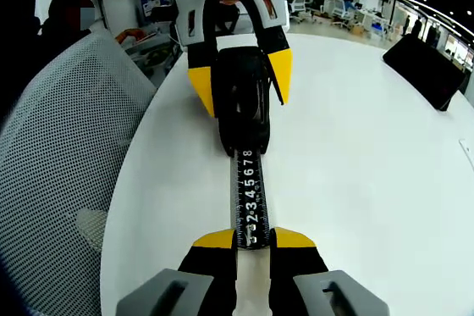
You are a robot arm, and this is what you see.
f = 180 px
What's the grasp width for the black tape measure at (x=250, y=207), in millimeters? Roughly 23 mm.
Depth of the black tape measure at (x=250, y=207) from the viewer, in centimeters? Roughly 12.8 cm from the viewpoint.
